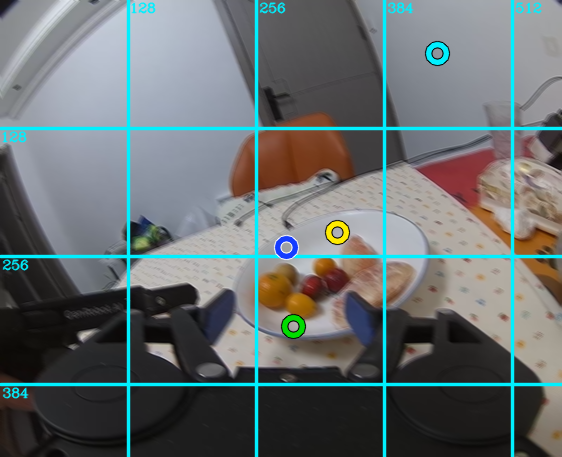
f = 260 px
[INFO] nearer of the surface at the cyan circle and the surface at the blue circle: surface at the blue circle
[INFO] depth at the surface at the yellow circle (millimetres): 336
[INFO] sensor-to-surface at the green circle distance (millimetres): 237
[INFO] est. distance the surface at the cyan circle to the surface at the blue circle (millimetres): 1076
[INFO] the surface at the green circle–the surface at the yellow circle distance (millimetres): 145
